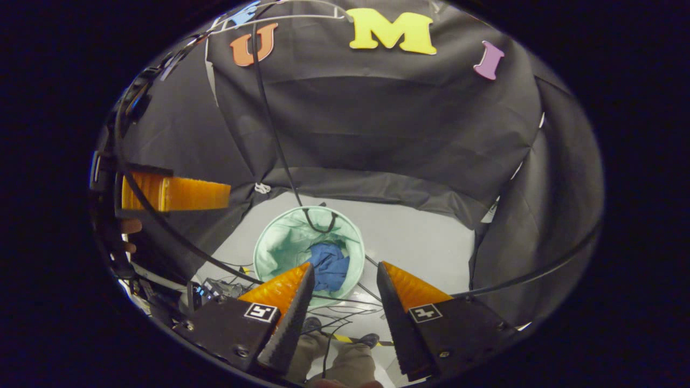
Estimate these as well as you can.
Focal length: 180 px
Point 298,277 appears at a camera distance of 12.3 centimeters.
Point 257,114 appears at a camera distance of 61.0 centimeters.
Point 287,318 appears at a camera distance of 7.4 centimeters.
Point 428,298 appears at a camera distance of 8.6 centimeters.
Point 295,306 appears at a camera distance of 8.8 centimeters.
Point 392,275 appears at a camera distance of 12.1 centimeters.
